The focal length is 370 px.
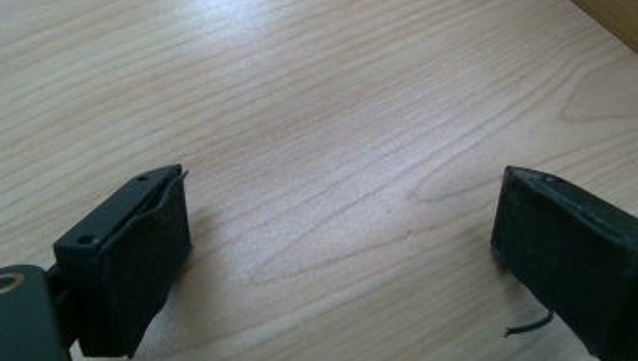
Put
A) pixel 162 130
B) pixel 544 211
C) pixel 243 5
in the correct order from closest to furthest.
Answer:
pixel 544 211 → pixel 162 130 → pixel 243 5

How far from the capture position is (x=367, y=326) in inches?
3.82

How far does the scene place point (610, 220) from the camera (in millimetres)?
66

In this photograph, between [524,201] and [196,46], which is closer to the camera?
[524,201]

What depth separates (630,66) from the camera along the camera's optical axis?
0.447 feet

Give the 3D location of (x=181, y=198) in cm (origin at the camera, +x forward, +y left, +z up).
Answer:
(8.5, 3.3, -0.4)

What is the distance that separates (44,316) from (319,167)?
0.081 metres

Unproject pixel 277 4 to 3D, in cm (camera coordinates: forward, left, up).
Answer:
(14.5, 1.7, 7.0)

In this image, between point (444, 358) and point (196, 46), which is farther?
point (196, 46)

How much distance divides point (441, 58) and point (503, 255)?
0.250 feet

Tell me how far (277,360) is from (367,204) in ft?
0.162

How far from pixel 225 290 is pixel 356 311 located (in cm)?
3.6

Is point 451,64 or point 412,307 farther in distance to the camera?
point 451,64

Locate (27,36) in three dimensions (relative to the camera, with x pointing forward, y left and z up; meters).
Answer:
(0.135, 0.112, 0.055)

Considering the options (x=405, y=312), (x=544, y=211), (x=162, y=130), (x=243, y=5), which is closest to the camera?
(x=544, y=211)

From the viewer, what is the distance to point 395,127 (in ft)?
0.404

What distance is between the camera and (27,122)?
0.119 m

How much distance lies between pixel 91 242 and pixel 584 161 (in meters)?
0.138

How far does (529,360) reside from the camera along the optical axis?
95 mm

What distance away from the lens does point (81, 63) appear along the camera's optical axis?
13.0 cm

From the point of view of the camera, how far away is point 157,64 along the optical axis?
0.131 metres

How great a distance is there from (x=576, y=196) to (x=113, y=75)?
0.468ft

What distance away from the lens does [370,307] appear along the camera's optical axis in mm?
99
